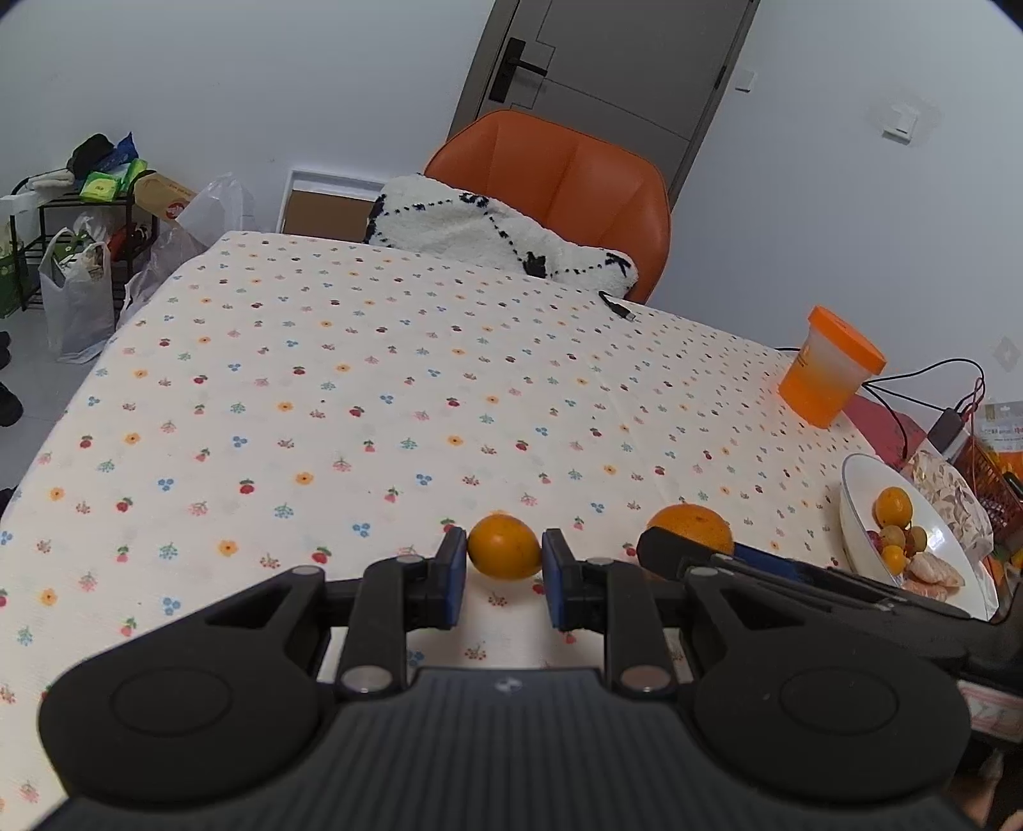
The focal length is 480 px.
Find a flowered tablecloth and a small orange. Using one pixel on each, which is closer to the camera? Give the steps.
Flowered tablecloth: pixel (384, 384), depth ~ 25.9 cm
Small orange: pixel (502, 547), depth ~ 14.8 cm
Compare the depths: 14.8 < 25.9
Closer to the camera: small orange
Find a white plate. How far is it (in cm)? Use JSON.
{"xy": [850, 505], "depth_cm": 25.3}
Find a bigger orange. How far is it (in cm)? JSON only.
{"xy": [693, 525], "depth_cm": 19.8}
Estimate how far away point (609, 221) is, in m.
0.832
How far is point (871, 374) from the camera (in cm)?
39.2
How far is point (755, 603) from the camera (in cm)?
8.3
